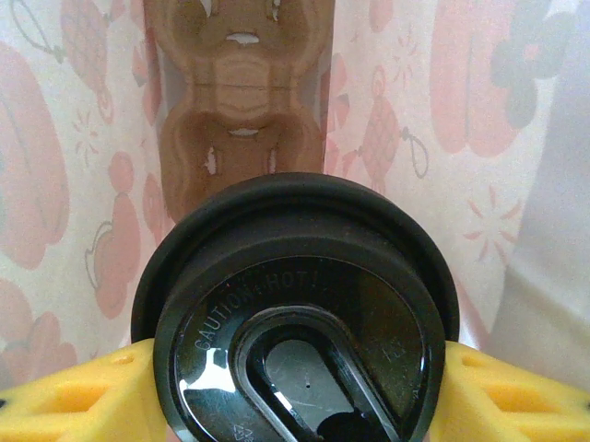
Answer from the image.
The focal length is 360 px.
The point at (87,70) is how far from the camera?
around 13.8 centimetres
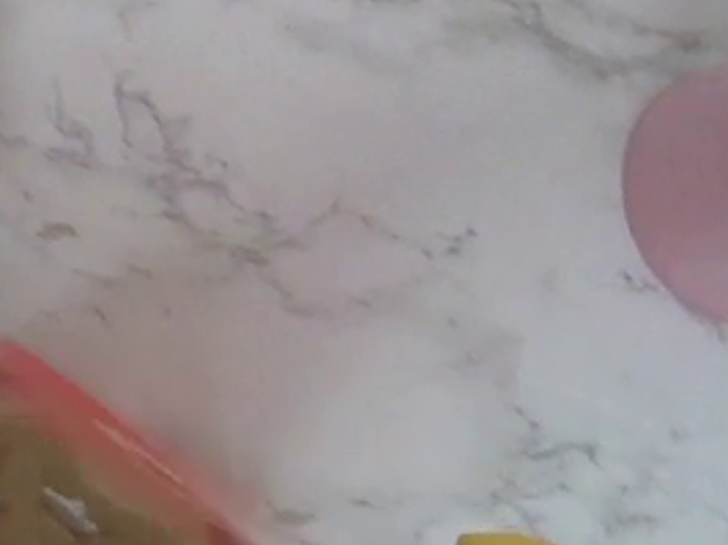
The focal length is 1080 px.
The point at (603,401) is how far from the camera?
around 43.6 centimetres
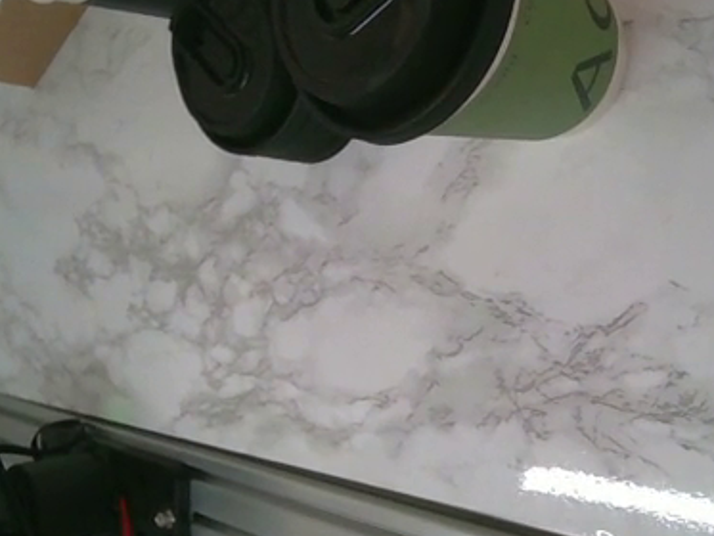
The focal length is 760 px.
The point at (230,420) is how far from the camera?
around 47.2 centimetres
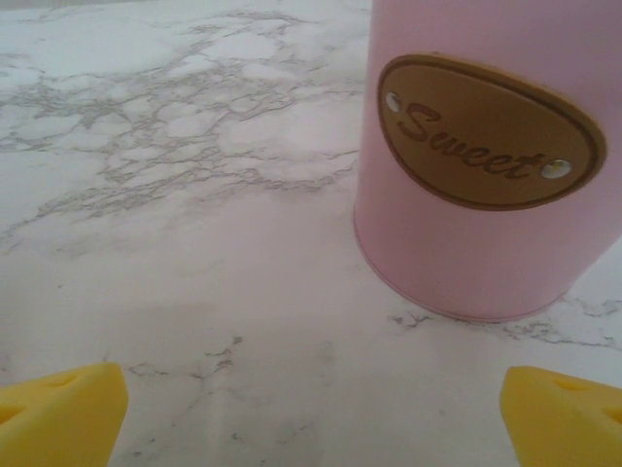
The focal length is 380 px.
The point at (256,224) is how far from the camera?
around 19.2 centimetres
